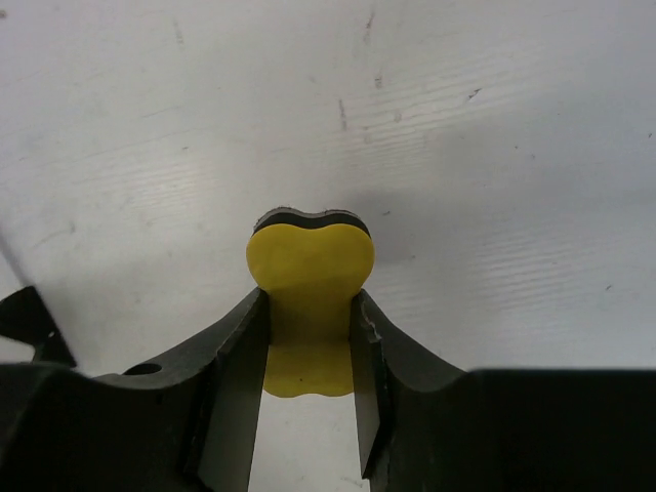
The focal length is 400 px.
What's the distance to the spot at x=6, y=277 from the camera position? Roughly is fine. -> 31 cm.
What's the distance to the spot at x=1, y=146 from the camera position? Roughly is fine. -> 28 cm.
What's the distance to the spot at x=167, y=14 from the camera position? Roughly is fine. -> 22 cm.
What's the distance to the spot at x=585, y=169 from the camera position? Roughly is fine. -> 18 cm.
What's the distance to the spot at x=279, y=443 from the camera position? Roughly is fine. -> 28 cm.
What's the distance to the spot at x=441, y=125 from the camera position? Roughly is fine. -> 19 cm.
